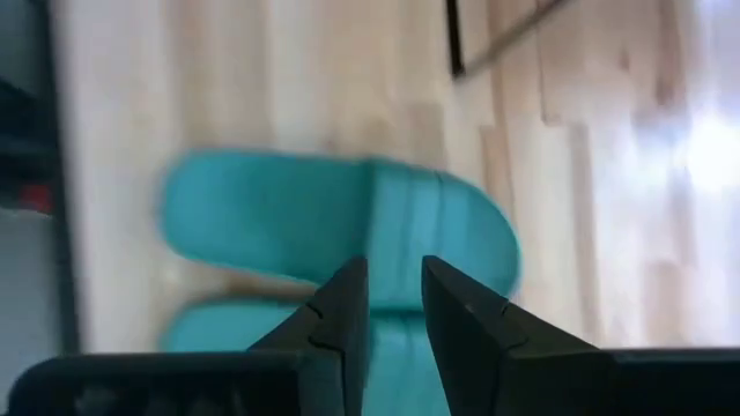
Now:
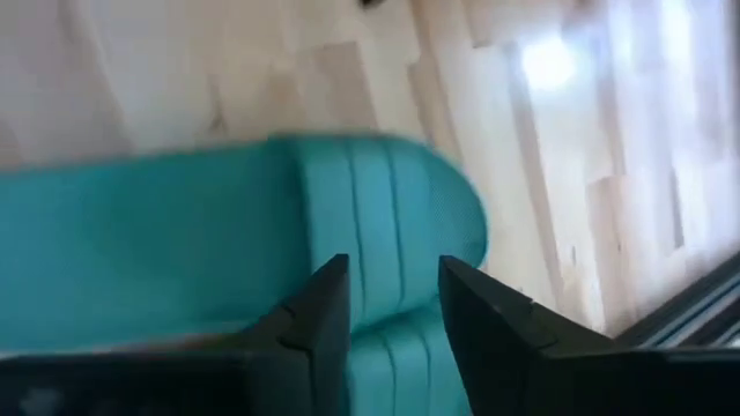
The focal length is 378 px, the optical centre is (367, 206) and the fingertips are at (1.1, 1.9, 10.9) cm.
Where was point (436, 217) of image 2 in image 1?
[472, 245]
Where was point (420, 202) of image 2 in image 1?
[459, 229]
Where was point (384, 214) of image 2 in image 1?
[427, 230]
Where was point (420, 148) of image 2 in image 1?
[471, 189]
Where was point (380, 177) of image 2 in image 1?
[431, 202]
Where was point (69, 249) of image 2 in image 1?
[221, 201]
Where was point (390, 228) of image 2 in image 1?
[430, 242]
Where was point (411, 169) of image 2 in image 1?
[457, 202]
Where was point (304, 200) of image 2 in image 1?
[370, 207]
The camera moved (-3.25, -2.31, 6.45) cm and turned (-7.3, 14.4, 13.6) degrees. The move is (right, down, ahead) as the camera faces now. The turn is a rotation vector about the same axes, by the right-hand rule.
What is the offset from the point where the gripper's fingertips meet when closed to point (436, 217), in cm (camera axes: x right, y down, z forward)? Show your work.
In image 1: (472, 245)
Lens distortion: small
Corrected for the turn = (472, 245) rotated by (7.3, -14.4, -13.6) degrees = (375, 183)
Disparity in x = 375 - 436 = -61 px
Pixels from centre = 375 - 367 = 8 px
Depth = (focal length * move right - pixels from centre * move ahead) / disparity = (378 * (-3.25) - 8 * 6.45) / (-61) = (-1228.5 - 51.6) / (-61) = -1280.1 / (-61) = 21.0 cm
Right of the camera = (x - centre x) * depth / focal length = (436 - 367) * 21.0 / 378 = 3.8 cm
Down from the camera = (y - centre y) * depth / focal length = (217 - 206) * 21.0 / 378 = 0.6 cm
From the fingertips = (right, down, depth) - fingertips = (3.8, 0.6, 21.0) - (1.1, 1.9, 10.9) = (2.7, -1.3, 10.1) cm
If I closed now, would that point be between the fingertips? no
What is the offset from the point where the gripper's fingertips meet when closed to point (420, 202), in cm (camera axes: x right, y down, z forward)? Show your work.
In image 1: (459, 229)
Lens distortion: small
Corrected for the turn = (459, 229) rotated by (7.3, -14.4, -13.6) degrees = (360, 170)
Disparity in x = 360 - 420 = -60 px
Pixels from centre = 360 - 367 = -7 px
Depth = (focal length * move right - pixels from centre * move ahead) / disparity = (378 * (-3.25) - (-7) * 6.45) / (-60) = (-1228.5 - (-45.15)) / (-60) = -1183.35 / (-60) = 19.7 cm
Right of the camera = (x - centre x) * depth / focal length = (420 - 367) * 19.7 / 378 = 2.8 cm
Down from the camera = (y - centre y) * depth / focal length = (202 - 206) * 19.7 / 378 = -0.2 cm
From the fingertips = (right, down, depth) - fingertips = (2.8, -0.2, 19.7) - (1.1, 1.9, 10.9) = (1.7, -2.1, 8.8) cm
If I closed now, would that point be between the fingertips? no
